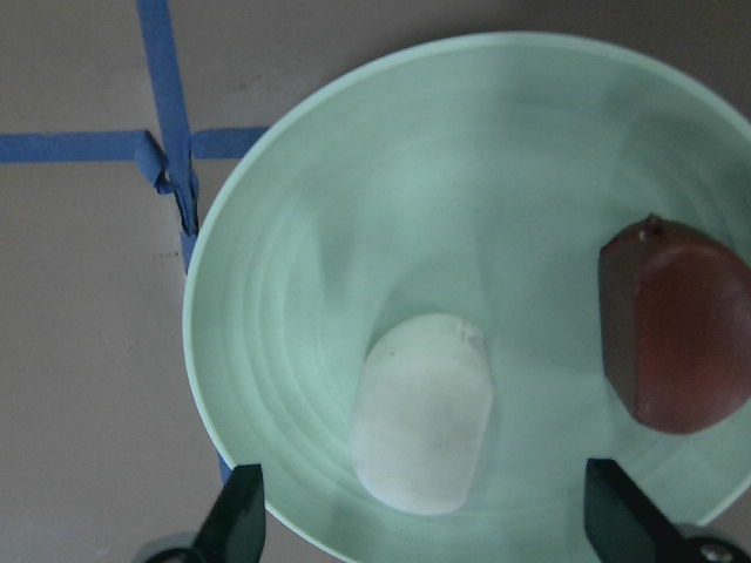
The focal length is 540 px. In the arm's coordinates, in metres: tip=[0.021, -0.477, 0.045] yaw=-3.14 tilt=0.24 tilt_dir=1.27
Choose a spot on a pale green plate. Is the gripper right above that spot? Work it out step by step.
Pale green plate: pixel (458, 178)
Spot straight below the gripper: (420, 457)
Offset right in the picture ≈ 0.012 m
Offset up in the picture ≈ 0.081 m
Picture right, in the arm's axes = (cos(yaw), sin(yaw)) = (cos(-3.14), sin(-3.14)) = (-1.000, -0.002)
Picture up, in the arm's axes = (-sin(yaw), cos(yaw)) = (0.002, -1.000)
Move = offset right × picture right + offset up × picture up = 0.012 × (-1.000, -0.002) + 0.081 × (0.002, -1.000) = (-0.012, -0.081) m
Goal = tip + move = (0.021, -0.477) + (-0.012, -0.081) = (0.009, -0.558) m
Distance to move = √((-0.012)² + (-0.081)²) = 0.082 m
Lined up (within 0.02 m)? 0.082 ≥ 0.02, so no
